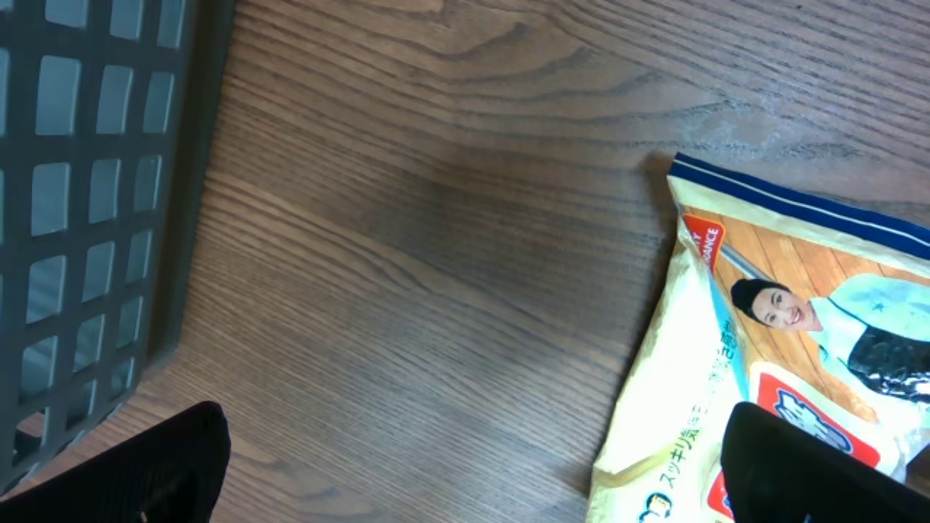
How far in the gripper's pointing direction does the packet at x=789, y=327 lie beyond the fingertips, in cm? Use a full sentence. The fingertips would draw even with the packet at x=789, y=327 after a forward move of 10.4 cm.
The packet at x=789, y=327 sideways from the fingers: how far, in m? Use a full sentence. I need to move sideways to line up with the packet at x=789, y=327, and the move is 0.144 m to the right.
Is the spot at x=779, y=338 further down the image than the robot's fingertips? No.
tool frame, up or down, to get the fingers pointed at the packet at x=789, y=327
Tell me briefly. Shift down.
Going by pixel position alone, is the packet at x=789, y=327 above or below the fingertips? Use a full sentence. In the image, the packet at x=789, y=327 is above the fingertips.
